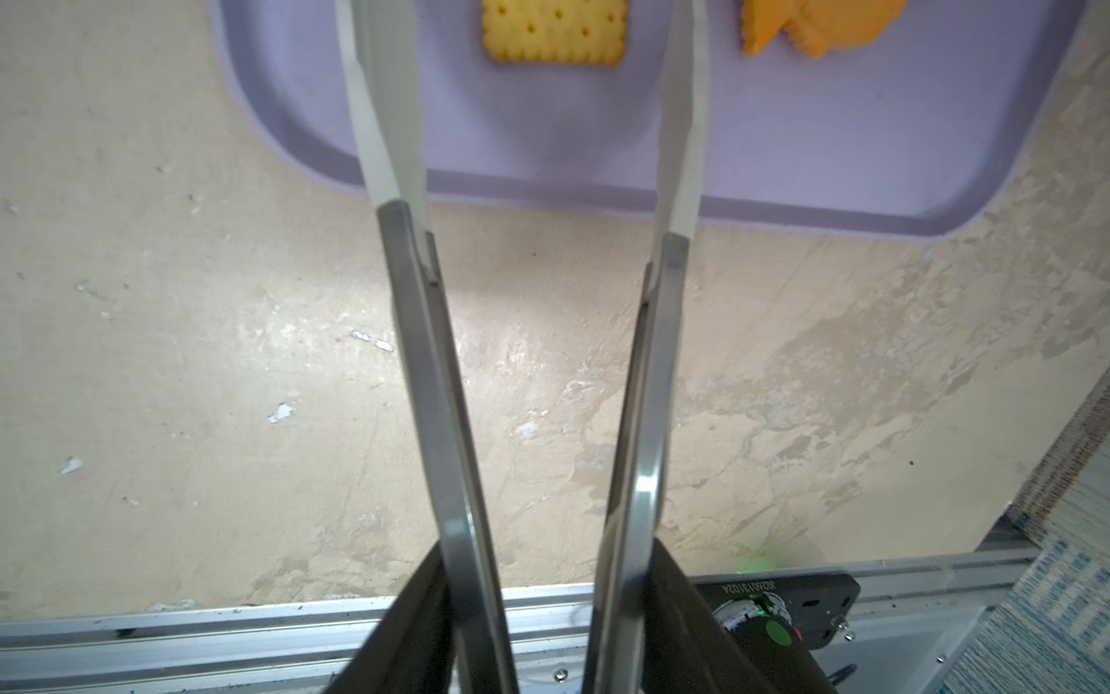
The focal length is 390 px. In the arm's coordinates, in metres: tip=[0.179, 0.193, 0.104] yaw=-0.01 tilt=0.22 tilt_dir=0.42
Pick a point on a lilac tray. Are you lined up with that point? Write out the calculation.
Lilac tray: pixel (873, 140)
Spot straight below the gripper: (510, 381)
Offset right in the picture ≈ 0.163 m
Offset up in the picture ≈ 0.099 m
Picture right, in the arm's axes = (cos(yaw), sin(yaw)) = (cos(-0.01), sin(-0.01)) = (1.000, -0.010)
Picture up, in the arm's axes = (-sin(yaw), cos(yaw)) = (0.010, 1.000)
Move = offset right · picture right + offset up · picture up = 0.163 · (1.000, -0.010) + 0.099 · (0.010, 1.000) = (0.164, 0.097) m
New position = tip + move = (0.179, 0.193) + (0.164, 0.097) = (0.343, 0.290) m
Length of the move = √(0.164² + 0.097²) = 0.191 m
Lined up (within 0.02 m)? 0.191 ≥ 0.02, so no
